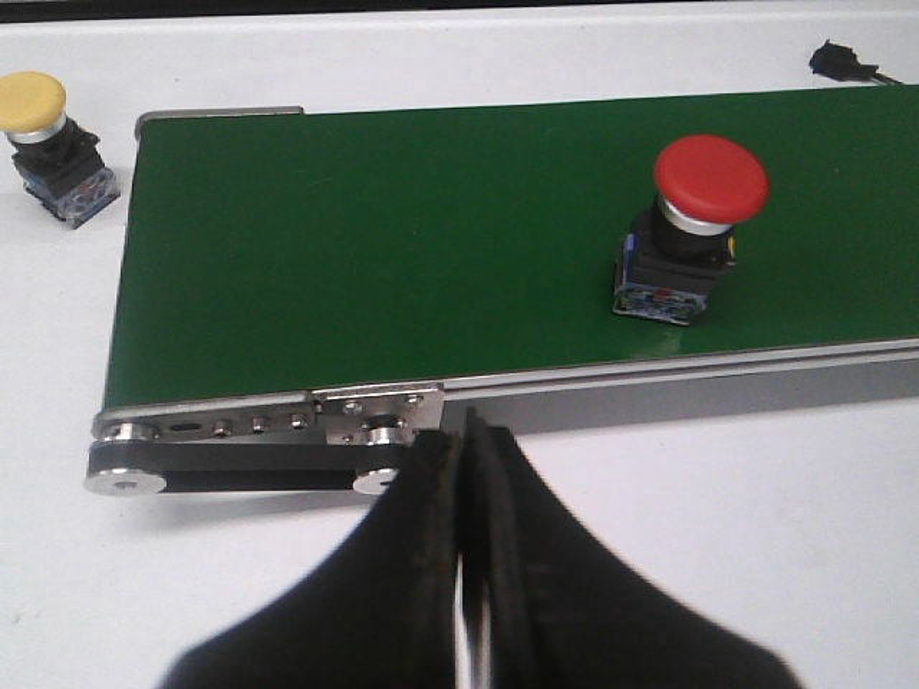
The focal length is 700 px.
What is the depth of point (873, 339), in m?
0.297
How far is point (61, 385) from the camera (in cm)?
33.9
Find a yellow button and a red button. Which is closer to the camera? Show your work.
Yellow button: pixel (33, 96), depth ≈ 33.3 cm
Red button: pixel (712, 180), depth ≈ 23.9 cm
Compare the depths: 23.9 < 33.3
Closer to the camera: red button
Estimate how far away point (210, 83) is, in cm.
45.0
